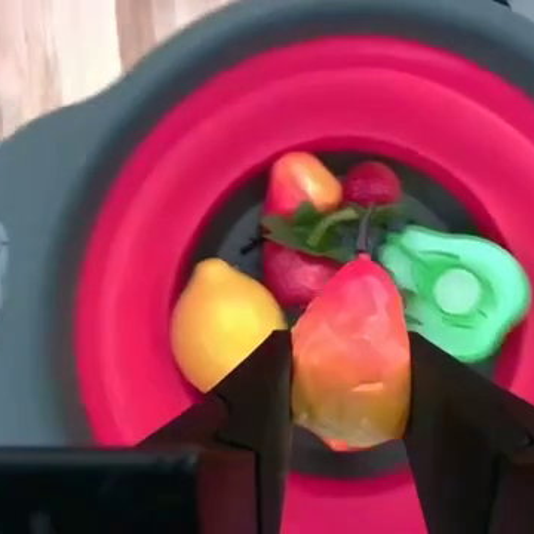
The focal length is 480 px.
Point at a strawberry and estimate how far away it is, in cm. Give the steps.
Pixel: (303, 273)
Edge pixels: (285, 306), (302, 252)
Size in pixels = √((302 - 285)² + (306 - 252)²) = 57 px
Actual size ≈ 2.2 cm
Depth = focal length × actual size / size in pixels = 480 × 2.2 / 57 = 18.5 cm
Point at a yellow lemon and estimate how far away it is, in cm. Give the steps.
Pixel: (221, 322)
Edge pixels: (172, 351), (259, 282)
Size in pixels = √((259 - 172)² + (351 - 282)²) = 111 px
Actual size ≈ 4.1 cm
Depth = focal length × actual size / size in pixels = 480 × 4.1 / 111 = 17.7 cm
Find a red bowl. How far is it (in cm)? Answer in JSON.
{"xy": [122, 297], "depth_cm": 16.0}
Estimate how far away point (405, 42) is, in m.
0.15
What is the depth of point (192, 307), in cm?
17.6
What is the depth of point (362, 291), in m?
0.10
